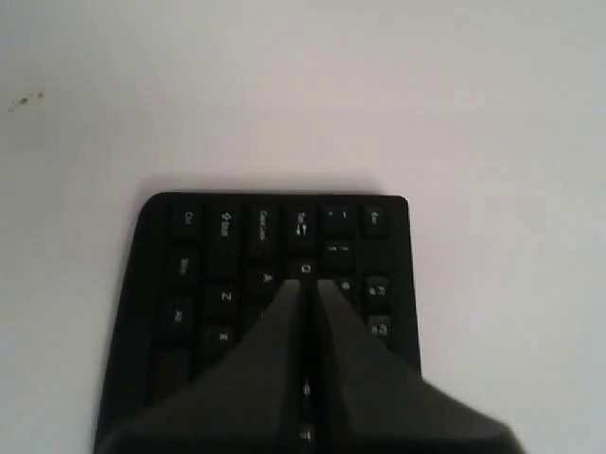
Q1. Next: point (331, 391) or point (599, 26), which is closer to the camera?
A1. point (331, 391)

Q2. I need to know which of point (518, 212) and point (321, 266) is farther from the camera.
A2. point (518, 212)

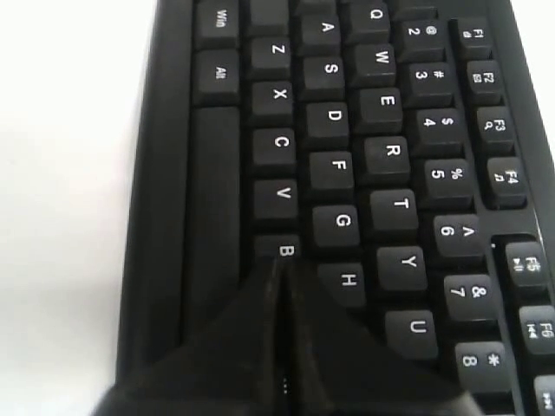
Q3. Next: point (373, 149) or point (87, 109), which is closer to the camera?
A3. point (373, 149)

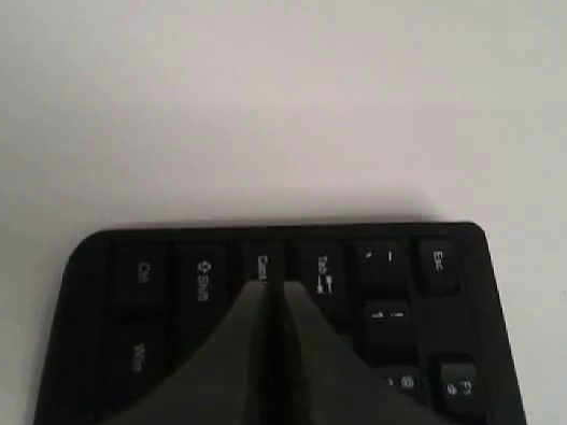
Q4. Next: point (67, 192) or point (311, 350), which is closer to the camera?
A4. point (311, 350)

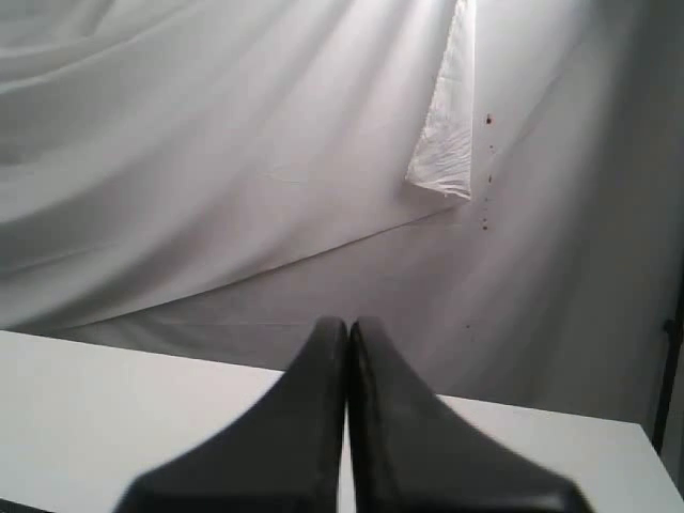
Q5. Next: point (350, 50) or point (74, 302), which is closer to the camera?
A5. point (350, 50)

